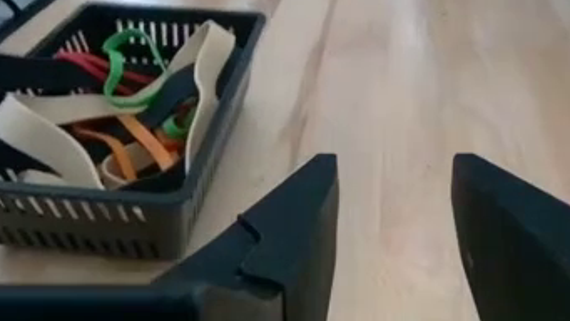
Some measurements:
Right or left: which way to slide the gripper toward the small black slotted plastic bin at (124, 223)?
left
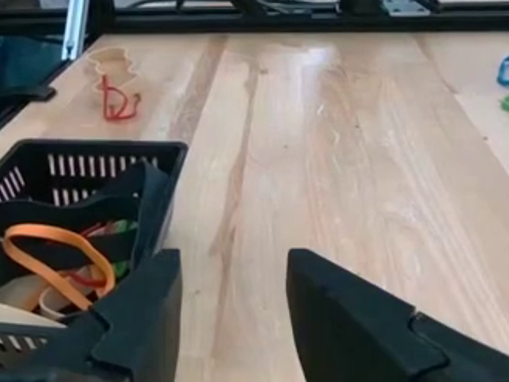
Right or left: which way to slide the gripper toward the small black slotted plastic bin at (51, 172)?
left
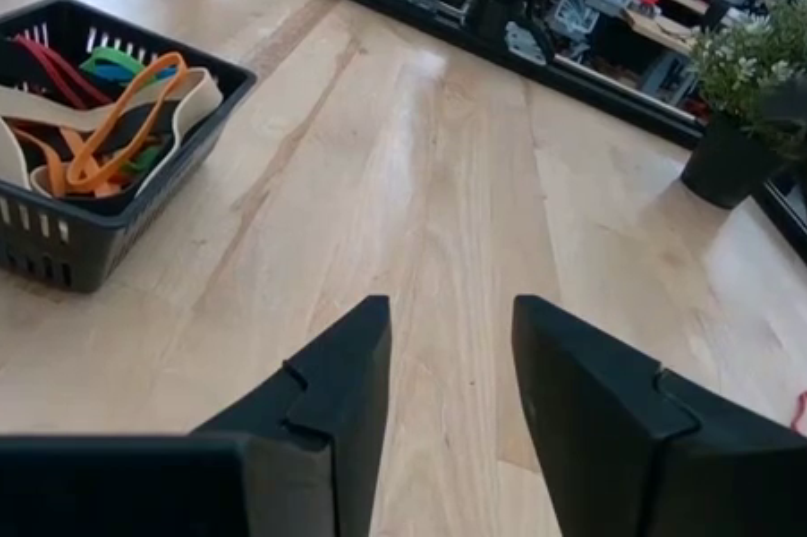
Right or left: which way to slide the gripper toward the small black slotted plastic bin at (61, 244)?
left
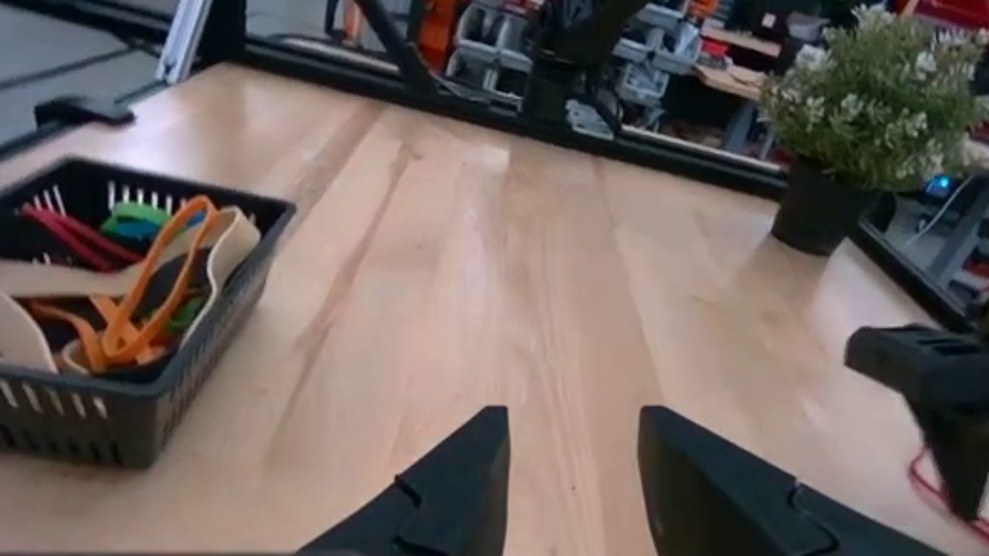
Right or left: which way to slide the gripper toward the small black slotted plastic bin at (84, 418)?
left
